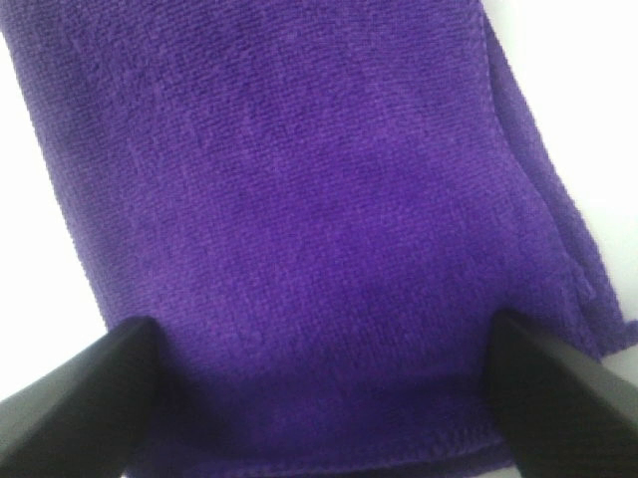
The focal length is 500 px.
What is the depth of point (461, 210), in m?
0.109
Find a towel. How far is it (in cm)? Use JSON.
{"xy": [299, 219], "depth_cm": 10.8}
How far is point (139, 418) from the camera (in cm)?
10.8
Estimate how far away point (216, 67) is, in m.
0.105
